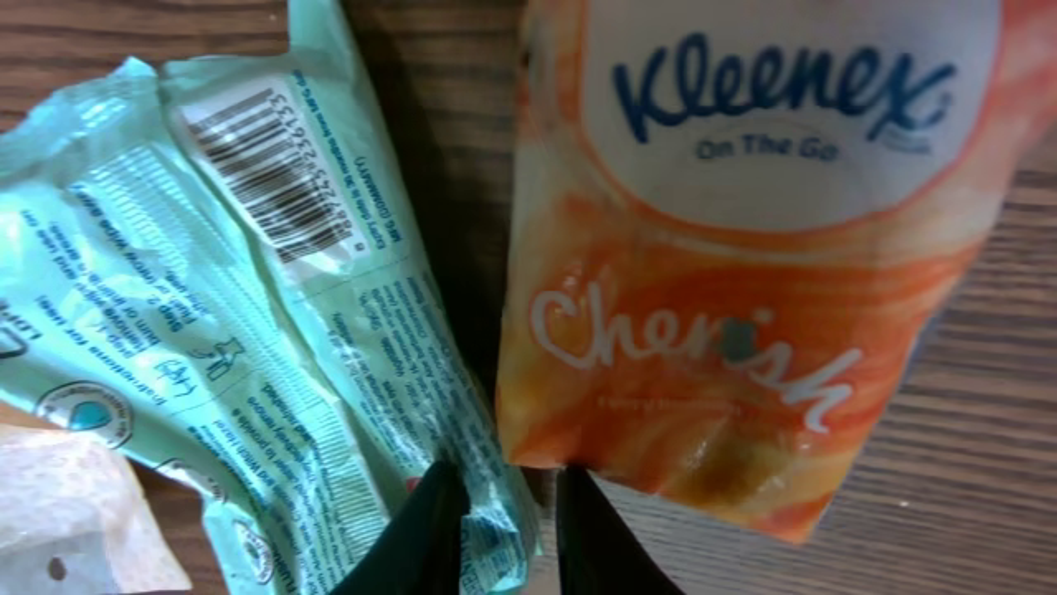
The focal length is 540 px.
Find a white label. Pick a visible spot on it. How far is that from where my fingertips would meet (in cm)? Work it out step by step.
Where the fingertips would meet: pixel (522, 492), depth ≈ 9.5 cm
White label: pixel (783, 109), depth ≈ 6.4 cm
Forward = object depth - fingertip depth = 6.4 - 9.5 = -3.1 cm
Right of the fingertips ≈ 3.1 cm
Down from the fingertips ≈ -5.7 cm
Distance = √(forward² + right² + down²) = √((-3.1)² + 3.1² + (-5.7)²) = 7.2 cm
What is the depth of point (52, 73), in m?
0.10
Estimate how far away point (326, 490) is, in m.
0.10
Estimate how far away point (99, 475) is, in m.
0.14
